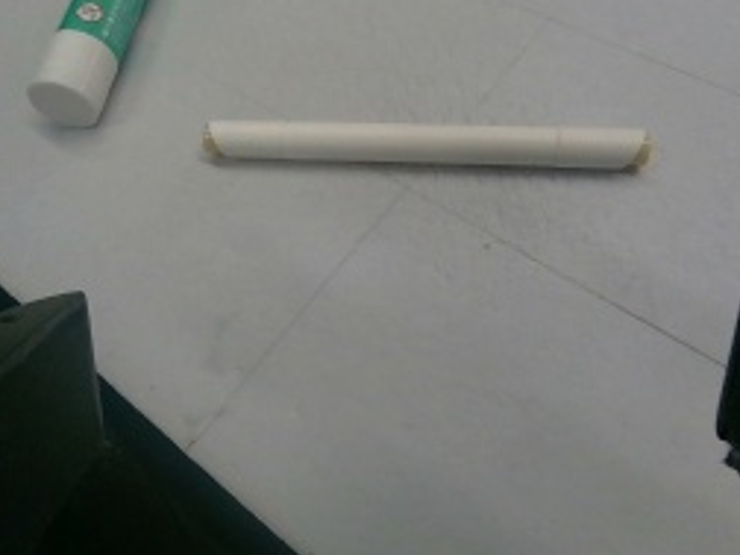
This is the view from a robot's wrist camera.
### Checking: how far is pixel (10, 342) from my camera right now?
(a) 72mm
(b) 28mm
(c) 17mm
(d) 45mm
a

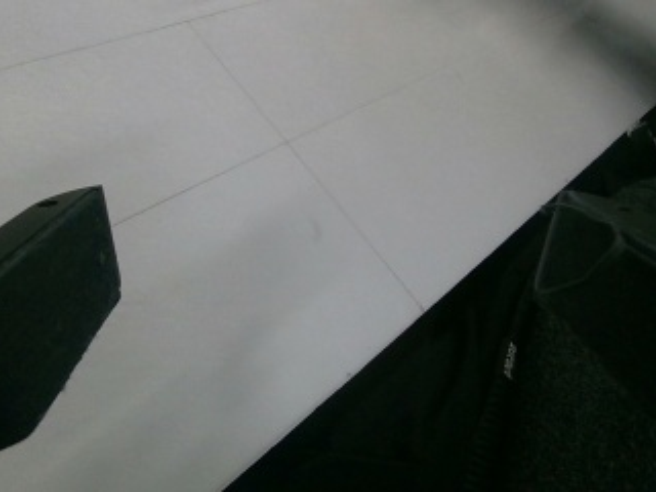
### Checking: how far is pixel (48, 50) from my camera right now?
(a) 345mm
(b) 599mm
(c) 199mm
c

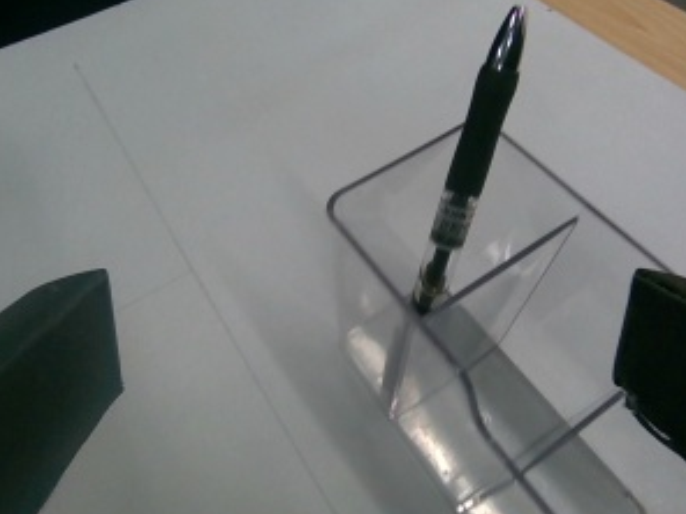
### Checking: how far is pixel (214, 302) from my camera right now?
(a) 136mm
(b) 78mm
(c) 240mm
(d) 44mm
c

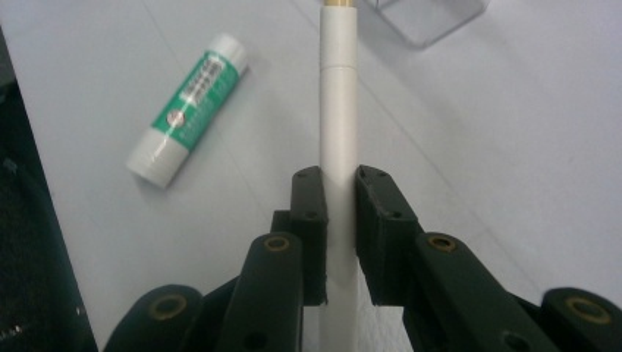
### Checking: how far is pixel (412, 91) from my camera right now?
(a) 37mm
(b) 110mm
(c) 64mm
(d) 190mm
d

